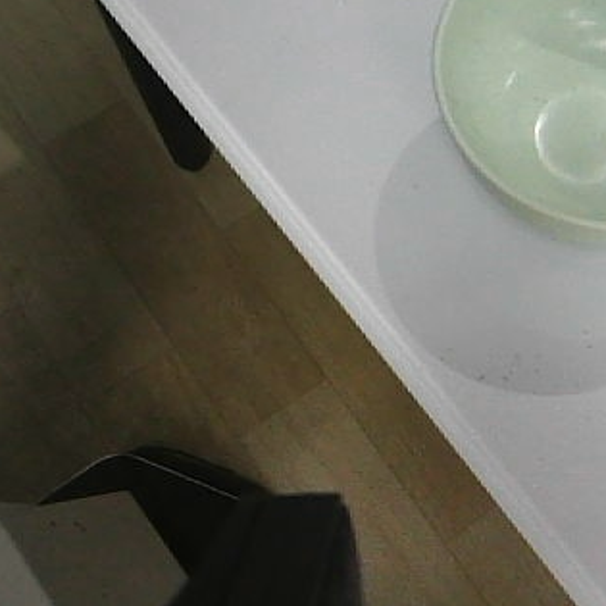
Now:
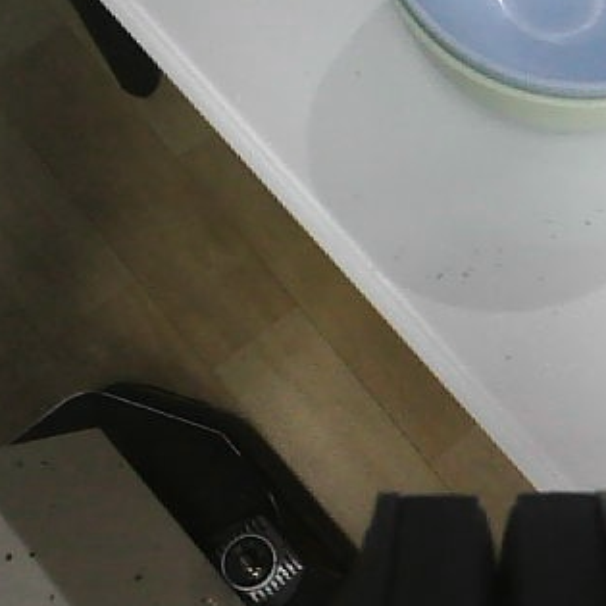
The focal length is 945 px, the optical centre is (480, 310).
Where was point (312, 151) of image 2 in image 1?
[365, 257]
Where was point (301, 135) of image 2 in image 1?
[356, 242]
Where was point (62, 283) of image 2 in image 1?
[102, 346]
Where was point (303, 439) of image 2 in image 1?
hidden
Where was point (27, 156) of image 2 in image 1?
[79, 222]
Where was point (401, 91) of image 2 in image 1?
[449, 206]
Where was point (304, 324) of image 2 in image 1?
[332, 397]
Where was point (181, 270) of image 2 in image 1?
[217, 339]
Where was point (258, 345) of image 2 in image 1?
[286, 416]
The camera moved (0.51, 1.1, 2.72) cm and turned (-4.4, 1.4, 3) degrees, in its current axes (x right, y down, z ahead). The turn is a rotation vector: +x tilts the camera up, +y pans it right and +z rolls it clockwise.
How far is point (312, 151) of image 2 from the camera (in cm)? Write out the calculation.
In image 1: (365, 257)
Lens distortion: small
Corrected for the turn = (365, 257) rotated by (4.4, -1.4, -3) degrees = (336, 190)
Disparity in y = 190 - 151 = 39 px
Pixels from centre = 190 - 310 = -120 px
Depth = (focal length · move down - pixels from centre · move ahead) / disparity = (945 · 1.1 - (-120) · 2.72) / 39 = (1039.5 - (-326.4)) / 39 = 1365.9 / 39 = 35.0 cm
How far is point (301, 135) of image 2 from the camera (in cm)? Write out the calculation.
In image 1: (356, 242)
Lens distortion: small
Corrected for the turn = (356, 242) rotated by (4.4, -1.4, -3) degrees = (326, 175)
Disparity in y = 175 - 135 = 40 px
Pixels from centre = 175 - 310 = -135 px
Depth = (focal length · move down - pixels from centre · move ahead) / disparity = (945 · 1.1 - (-135) · 2.72) / 40 = (1039.5 - (-367.2)) / 40 = 1406.7 / 40 = 35.2 cm
